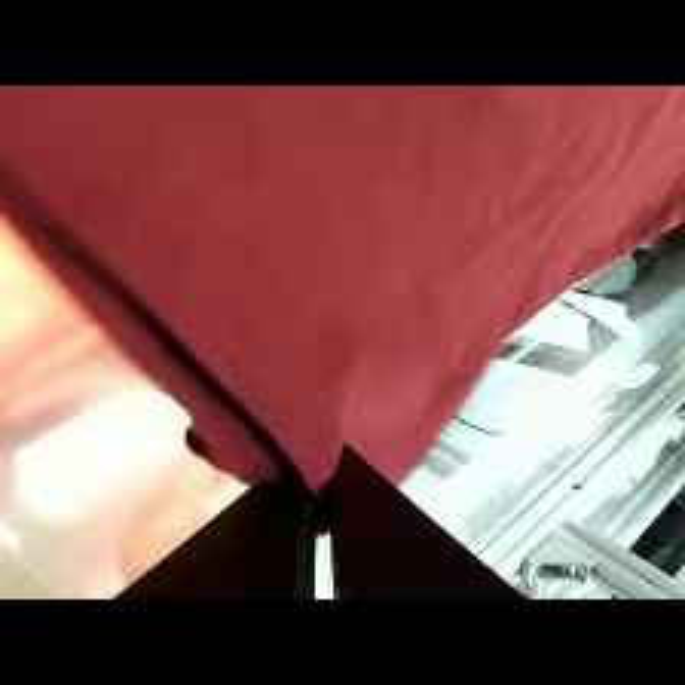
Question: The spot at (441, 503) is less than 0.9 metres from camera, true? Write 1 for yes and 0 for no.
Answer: 1

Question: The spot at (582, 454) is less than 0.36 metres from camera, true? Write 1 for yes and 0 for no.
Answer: 0

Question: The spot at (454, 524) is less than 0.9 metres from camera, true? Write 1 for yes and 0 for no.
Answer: 1

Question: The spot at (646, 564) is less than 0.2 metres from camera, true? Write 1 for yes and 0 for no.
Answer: 0

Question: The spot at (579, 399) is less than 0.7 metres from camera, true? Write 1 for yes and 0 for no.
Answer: 1

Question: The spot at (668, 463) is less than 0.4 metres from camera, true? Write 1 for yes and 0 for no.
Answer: 0

